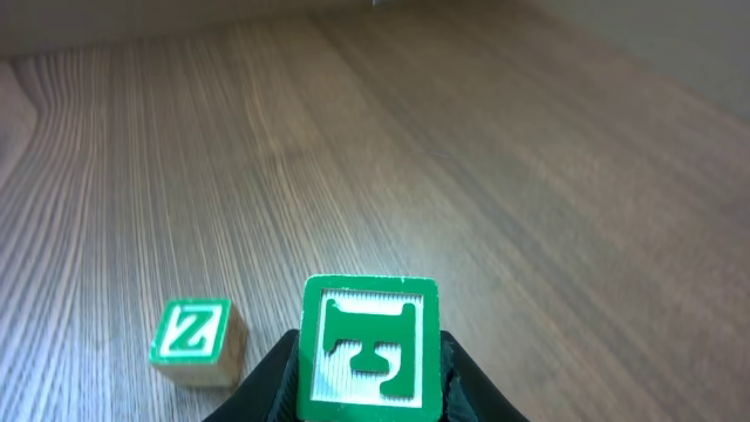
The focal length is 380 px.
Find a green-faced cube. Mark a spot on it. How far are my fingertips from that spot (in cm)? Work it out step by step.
Where the fingertips would meet: pixel (370, 349), depth ~ 9.5 cm
Green-faced cube: pixel (370, 314), depth ~ 8.3 cm
Forward = object depth - fingertip depth = 8.3 - 9.5 = -1.2 cm
Right of the fingertips ~ 0.0 cm
Down from the fingertips ~ -1.2 cm
Total distance = sqrt(forward**2 + right**2 + down**2) = sqrt((-1.2)**2 + 0.0**2 + (-1.2)**2) = 1.7 cm
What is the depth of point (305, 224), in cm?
24.4
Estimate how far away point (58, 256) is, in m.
0.229
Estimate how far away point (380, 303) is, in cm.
8.4
